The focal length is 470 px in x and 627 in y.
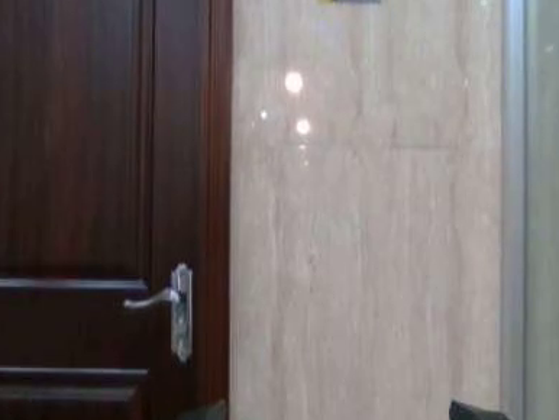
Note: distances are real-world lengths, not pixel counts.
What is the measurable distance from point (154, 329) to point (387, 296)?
0.492 metres

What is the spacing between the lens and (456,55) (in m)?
0.910

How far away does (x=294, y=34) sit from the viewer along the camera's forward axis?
3.076ft

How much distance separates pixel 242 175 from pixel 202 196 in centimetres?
8.2

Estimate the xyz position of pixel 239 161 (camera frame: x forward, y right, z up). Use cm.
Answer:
(92.5, -7.5, 6.8)

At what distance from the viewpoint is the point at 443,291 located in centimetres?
87.7

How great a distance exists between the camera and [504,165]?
0.878 meters

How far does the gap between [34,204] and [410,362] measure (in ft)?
2.718

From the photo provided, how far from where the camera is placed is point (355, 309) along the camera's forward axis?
88.7 centimetres

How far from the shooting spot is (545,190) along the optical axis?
0.829m

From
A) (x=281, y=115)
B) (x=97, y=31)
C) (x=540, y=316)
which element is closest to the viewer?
(x=540, y=316)

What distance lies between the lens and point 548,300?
2.562 feet

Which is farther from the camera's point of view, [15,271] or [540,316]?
[15,271]

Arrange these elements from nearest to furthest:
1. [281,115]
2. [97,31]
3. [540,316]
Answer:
[540,316] < [281,115] < [97,31]

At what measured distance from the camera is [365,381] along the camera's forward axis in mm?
874

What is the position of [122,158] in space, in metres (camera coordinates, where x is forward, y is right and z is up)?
(1.047, -0.334, 0.080)

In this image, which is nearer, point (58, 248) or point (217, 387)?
point (217, 387)

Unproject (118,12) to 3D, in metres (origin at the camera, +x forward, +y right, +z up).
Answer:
(1.072, -0.345, 0.317)

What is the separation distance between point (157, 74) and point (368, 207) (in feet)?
1.659

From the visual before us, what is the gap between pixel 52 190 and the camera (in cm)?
105.4

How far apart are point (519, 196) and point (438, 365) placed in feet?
0.922

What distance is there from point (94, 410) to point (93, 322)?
14.1cm
